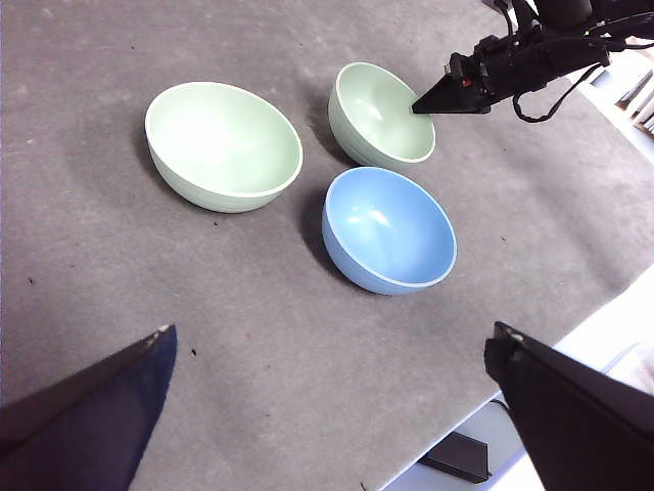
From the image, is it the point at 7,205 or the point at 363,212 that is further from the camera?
the point at 363,212

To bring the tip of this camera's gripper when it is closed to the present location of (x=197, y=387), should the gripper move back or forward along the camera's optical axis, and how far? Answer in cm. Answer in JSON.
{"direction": "forward", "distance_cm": 20.5}

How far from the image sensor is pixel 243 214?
0.443 meters

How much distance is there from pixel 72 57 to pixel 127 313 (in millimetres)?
289

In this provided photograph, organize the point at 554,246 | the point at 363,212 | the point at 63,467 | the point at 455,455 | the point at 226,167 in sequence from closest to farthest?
the point at 63,467 < the point at 226,167 < the point at 363,212 < the point at 554,246 < the point at 455,455

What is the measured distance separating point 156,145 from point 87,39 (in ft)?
0.620

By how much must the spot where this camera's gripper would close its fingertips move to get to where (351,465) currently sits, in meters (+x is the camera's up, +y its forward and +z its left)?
(-0.138, 0.216, -0.013)

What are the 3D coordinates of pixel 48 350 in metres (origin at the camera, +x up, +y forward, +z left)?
(-0.070, 0.313, 0.192)

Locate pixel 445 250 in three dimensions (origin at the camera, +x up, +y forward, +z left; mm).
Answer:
(-4, 447, -107)

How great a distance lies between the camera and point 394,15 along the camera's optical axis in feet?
2.675

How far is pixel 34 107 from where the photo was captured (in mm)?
416

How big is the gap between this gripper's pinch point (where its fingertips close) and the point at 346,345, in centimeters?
27.9

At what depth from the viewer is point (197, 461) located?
311 millimetres

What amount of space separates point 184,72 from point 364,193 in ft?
0.808

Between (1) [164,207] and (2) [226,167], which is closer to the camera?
(1) [164,207]

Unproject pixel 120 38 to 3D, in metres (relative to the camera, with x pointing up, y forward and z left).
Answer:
(0.228, 0.511, 0.235)

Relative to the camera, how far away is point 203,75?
1.745 feet

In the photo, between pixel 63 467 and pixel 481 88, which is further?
pixel 481 88

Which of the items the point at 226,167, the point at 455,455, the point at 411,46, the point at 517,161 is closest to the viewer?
the point at 226,167

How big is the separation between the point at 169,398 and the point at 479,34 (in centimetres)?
88.8

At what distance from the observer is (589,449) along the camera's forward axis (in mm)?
91

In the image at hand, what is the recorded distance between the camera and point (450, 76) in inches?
20.87

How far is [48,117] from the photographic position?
41.7cm

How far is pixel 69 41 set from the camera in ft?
1.569

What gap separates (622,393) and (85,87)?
503mm

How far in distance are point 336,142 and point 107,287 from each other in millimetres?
312

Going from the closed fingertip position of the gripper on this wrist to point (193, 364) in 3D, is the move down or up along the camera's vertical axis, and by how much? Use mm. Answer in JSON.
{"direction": "down", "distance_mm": 61}
